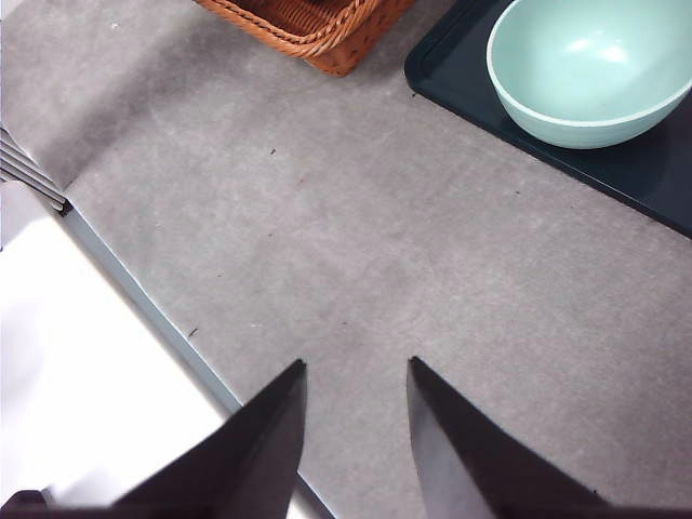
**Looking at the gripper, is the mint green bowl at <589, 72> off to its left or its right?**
Right

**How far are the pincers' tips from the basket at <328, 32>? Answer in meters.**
0.290m

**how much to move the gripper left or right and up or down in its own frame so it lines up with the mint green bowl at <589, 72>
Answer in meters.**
0.162m to the right and 0.069m up

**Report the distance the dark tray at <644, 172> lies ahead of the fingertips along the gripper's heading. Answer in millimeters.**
196mm

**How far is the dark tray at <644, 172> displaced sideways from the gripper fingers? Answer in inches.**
7.0in to the right

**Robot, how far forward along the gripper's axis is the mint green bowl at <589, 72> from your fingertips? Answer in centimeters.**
25.7cm

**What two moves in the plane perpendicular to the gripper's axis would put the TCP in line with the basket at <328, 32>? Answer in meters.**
0.019m to the left and 0.095m up

